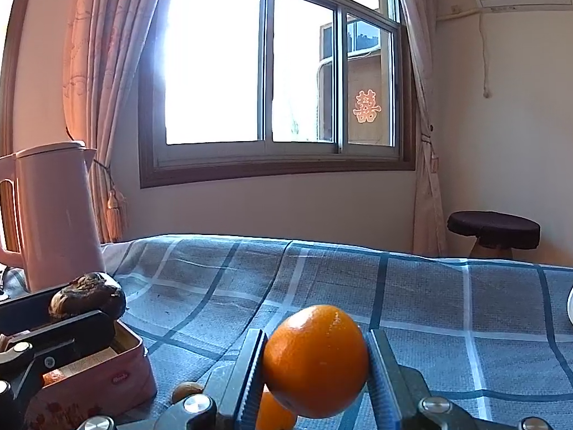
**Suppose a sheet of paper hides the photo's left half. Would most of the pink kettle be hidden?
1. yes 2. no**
1.

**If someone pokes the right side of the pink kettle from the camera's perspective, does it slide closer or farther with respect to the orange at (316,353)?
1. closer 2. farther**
2.

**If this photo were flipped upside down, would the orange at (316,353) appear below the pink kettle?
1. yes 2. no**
2.

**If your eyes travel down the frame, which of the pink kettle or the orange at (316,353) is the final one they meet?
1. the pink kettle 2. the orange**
2.

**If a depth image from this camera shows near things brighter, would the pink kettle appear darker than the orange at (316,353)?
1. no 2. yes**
2.

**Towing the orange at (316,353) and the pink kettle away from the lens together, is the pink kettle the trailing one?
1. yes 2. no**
2.

